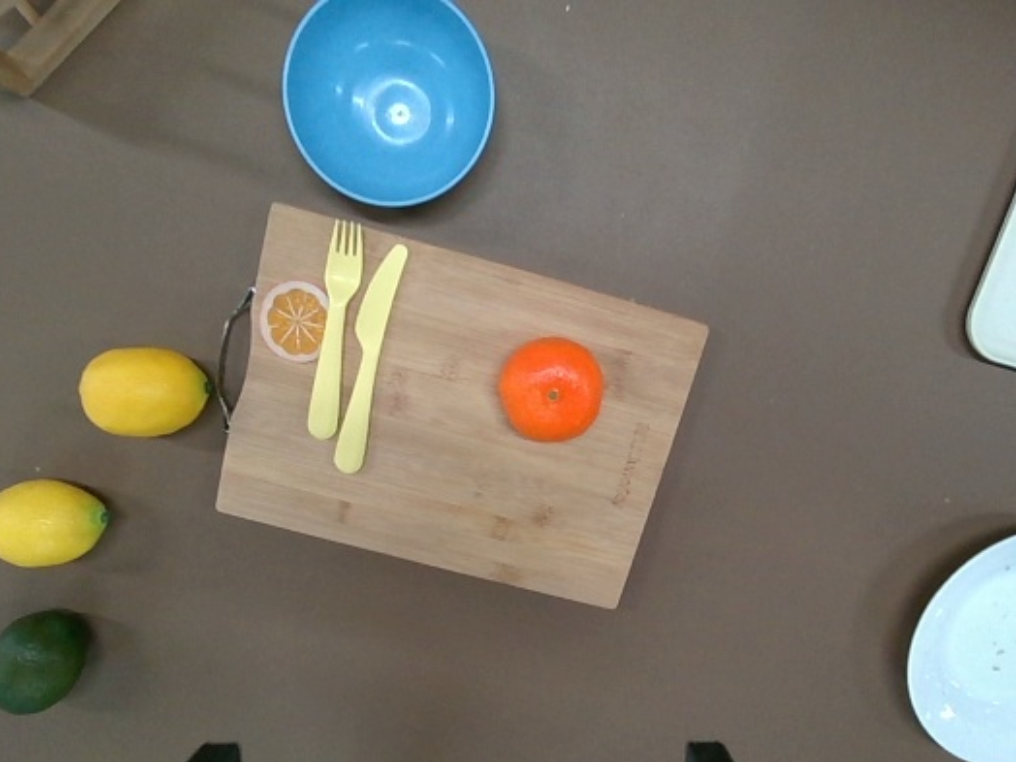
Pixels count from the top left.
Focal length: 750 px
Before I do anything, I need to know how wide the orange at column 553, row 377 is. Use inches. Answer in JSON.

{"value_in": 3}

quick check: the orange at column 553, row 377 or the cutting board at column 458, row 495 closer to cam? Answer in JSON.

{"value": "orange"}

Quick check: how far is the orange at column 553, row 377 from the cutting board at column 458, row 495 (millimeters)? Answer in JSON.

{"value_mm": 135}

